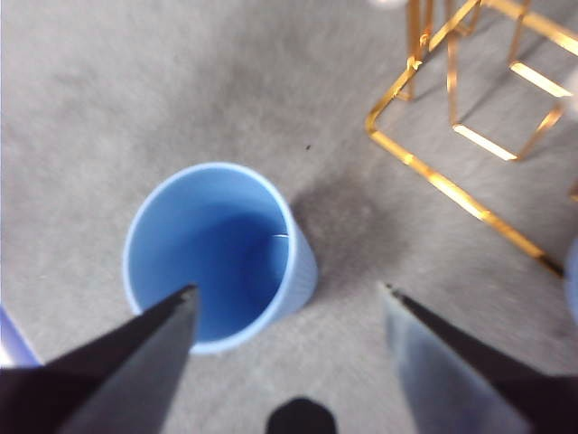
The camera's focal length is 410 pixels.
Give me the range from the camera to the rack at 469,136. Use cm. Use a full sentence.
The rack at 469,136 sits 26.4 centimetres from the camera.
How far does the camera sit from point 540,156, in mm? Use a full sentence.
In camera coordinates, point 540,156 has a depth of 250 millimetres.
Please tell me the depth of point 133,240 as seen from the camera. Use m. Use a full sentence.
Point 133,240 lies at roughly 0.192 metres from the camera.
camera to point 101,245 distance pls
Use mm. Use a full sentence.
From the lens, point 101,245 is about 318 millimetres away.
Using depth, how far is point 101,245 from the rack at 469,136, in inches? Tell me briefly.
Straight-line distance, point 101,245 to the rack at 469,136: 11.0 inches.
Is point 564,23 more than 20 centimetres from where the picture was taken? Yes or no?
yes
